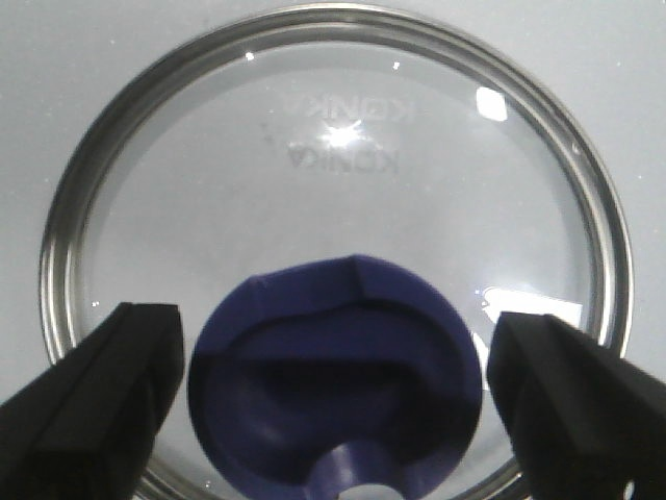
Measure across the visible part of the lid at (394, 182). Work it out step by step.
Physical size: about 15.6 cm
Edge pixels: (62, 181), (609, 184)
Size in pixels = sqrt((609 - 62)^2 + (184 - 181)^2) = 547 px
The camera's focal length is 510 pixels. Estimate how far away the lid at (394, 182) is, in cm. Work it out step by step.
Distance from the camera = focal length * physical size / size in pixels = 510 * 15.6 / 547 = 14.5 cm
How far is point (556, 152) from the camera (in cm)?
14.6
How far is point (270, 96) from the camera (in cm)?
14.4
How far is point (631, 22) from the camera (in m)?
0.140
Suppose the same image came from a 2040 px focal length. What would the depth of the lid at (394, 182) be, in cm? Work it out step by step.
Distance from the camera = focal length * physical size / size in pixels = 2040 * 15.6 / 547 = 58.2 cm
